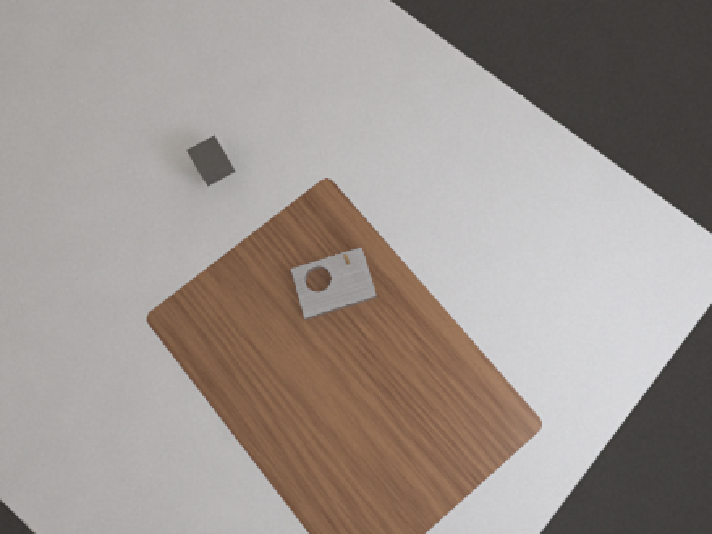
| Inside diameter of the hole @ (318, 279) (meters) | 0.03 |
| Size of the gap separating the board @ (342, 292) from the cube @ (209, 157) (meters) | 0.16 |
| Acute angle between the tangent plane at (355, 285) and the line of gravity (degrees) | 90 |
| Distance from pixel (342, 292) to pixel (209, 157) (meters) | 0.24 |
